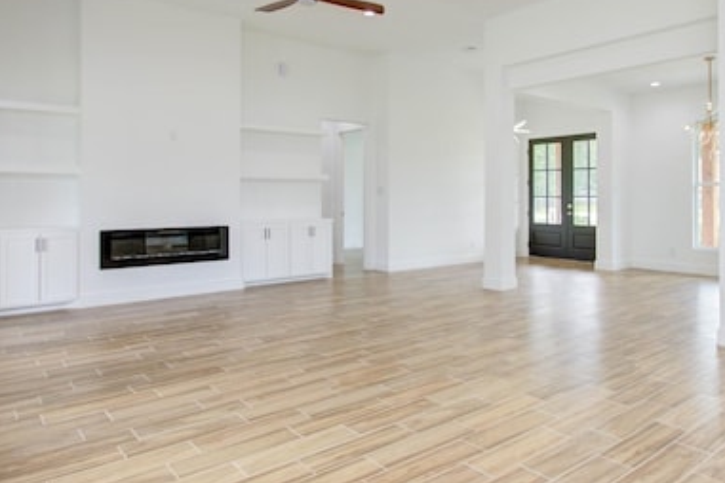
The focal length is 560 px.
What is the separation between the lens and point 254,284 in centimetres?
775

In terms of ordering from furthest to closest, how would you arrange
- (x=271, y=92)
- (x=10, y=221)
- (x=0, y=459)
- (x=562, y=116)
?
1. (x=562, y=116)
2. (x=271, y=92)
3. (x=10, y=221)
4. (x=0, y=459)

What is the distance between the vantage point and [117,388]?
3771 millimetres

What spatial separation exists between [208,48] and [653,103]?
23.0 feet

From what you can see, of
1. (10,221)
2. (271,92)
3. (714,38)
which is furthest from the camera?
(271,92)

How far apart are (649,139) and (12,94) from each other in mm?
8986

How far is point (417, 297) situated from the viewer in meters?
6.71

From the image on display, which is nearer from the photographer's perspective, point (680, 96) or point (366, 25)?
point (366, 25)

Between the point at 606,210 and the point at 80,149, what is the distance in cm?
770

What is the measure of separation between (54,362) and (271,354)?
61.2 inches

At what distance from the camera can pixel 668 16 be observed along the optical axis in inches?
192

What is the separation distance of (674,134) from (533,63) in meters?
3.75

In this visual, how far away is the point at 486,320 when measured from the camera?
543 cm

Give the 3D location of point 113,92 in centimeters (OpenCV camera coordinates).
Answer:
(-276, -169, 638)

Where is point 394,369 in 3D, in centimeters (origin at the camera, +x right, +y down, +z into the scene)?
(24, 88, 399)

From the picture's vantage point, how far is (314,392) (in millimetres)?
3590

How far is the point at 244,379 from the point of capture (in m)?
3.88

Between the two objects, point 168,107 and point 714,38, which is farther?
point 168,107

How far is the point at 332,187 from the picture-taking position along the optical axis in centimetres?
1046

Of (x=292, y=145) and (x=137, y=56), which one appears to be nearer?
(x=137, y=56)

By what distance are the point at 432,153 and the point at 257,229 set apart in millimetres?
3330

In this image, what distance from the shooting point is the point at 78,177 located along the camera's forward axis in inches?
251

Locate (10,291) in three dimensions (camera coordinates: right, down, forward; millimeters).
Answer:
(-3455, 469, 5919)
